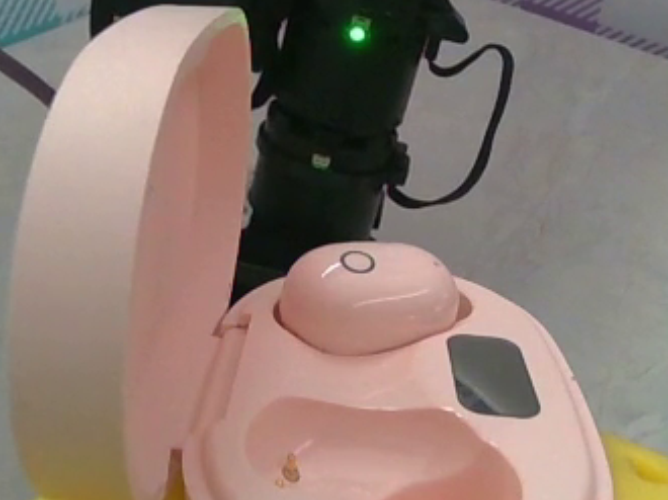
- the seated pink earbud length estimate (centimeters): 2.1
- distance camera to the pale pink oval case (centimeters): 7.4
